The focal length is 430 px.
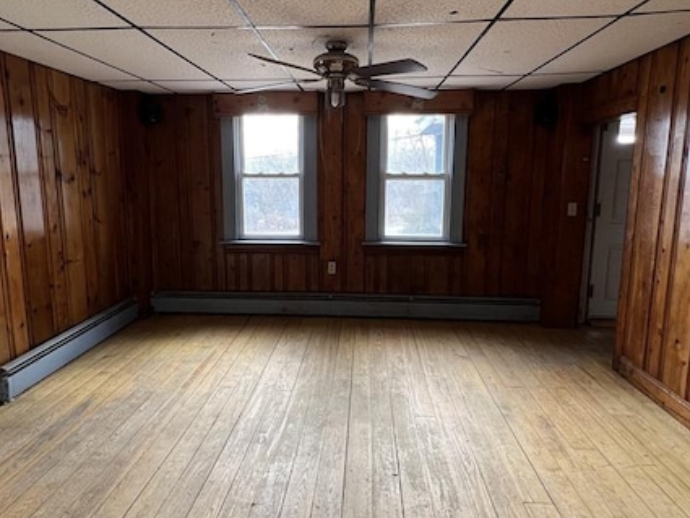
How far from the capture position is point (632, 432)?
2.48 m

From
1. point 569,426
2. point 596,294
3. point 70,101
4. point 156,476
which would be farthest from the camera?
point 596,294

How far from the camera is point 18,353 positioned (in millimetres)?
2907

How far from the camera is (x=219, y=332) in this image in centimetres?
401

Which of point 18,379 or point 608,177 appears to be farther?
point 608,177

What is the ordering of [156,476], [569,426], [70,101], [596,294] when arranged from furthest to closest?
[596,294] > [70,101] > [569,426] > [156,476]

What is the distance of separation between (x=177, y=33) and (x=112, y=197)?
2.26 meters

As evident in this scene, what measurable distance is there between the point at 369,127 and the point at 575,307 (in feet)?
8.51

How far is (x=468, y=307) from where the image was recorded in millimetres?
4359

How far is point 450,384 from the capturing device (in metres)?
3.04

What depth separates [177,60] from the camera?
2830 millimetres

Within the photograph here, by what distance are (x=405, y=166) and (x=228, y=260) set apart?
2052 millimetres

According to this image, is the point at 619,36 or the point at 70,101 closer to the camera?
the point at 619,36

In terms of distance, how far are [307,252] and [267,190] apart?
2.50 feet

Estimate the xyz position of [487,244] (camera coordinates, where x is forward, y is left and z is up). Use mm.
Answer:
(4261, -1402, 160)

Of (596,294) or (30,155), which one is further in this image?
(596,294)

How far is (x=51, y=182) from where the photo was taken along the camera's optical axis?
10.4 feet

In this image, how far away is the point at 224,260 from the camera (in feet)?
14.6

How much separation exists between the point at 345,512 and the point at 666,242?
8.02 feet

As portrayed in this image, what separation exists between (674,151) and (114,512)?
3.51 m

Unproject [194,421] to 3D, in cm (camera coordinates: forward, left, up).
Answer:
(254, 88, -93)

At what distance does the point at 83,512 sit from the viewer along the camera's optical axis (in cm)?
185

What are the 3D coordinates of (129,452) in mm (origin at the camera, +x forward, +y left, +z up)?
(2255, 1116, -986)
